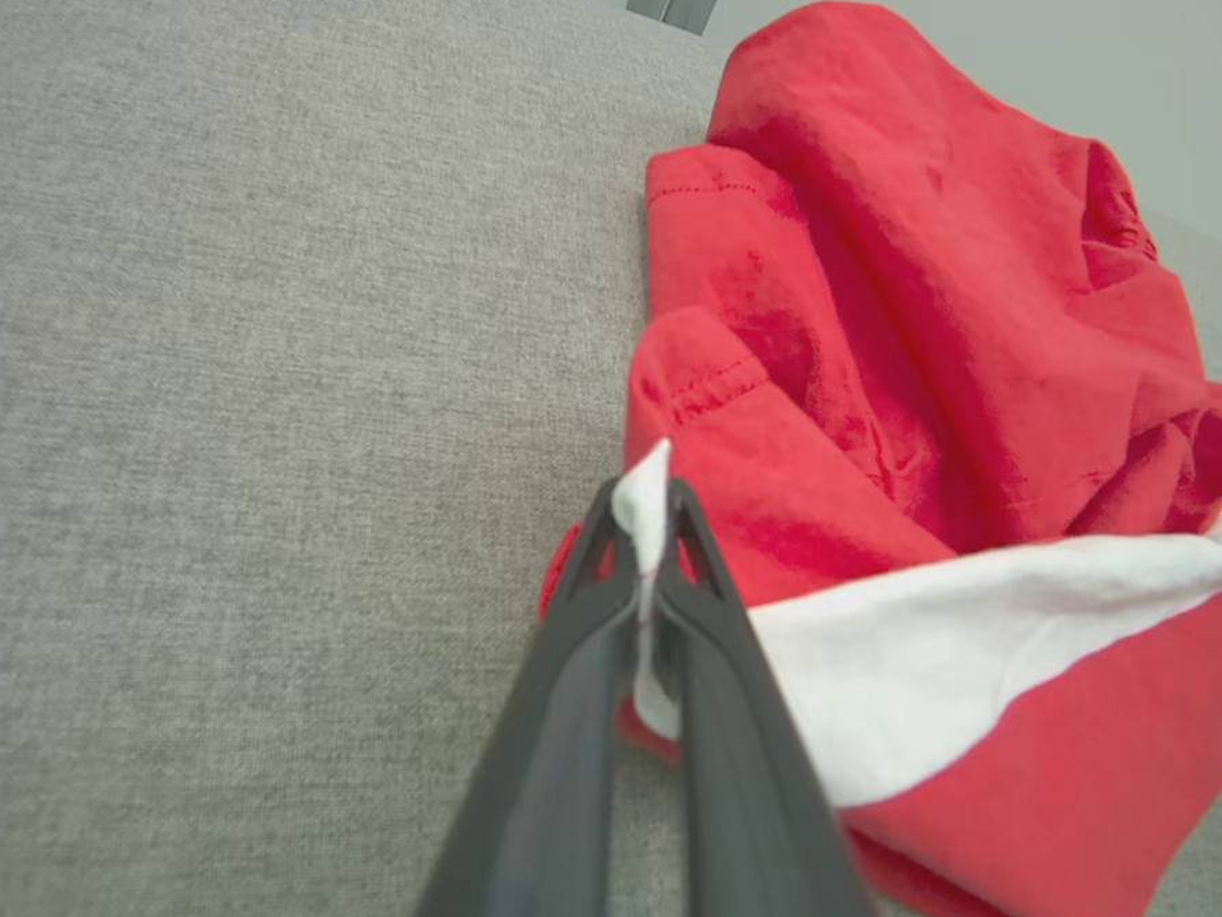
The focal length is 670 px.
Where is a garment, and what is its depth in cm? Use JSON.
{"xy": [1024, 516], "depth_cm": 14.7}
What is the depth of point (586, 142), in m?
0.215
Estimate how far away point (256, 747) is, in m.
0.102
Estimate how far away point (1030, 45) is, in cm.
63.7
